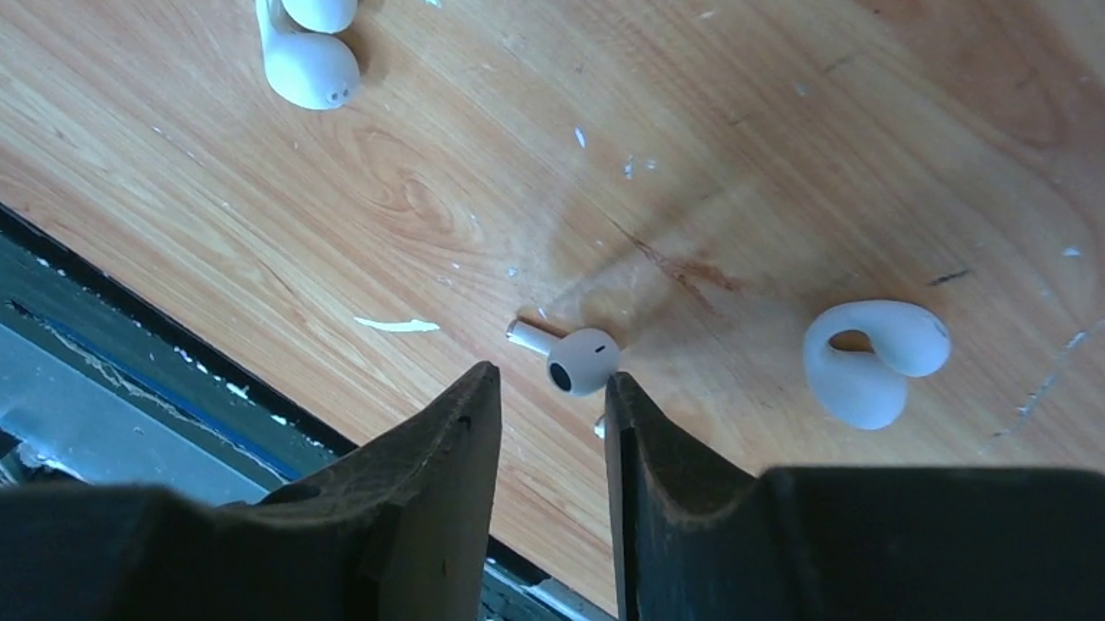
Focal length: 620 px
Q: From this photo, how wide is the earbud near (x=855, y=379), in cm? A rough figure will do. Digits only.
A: 3
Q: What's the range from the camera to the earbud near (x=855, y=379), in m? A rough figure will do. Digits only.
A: 0.12
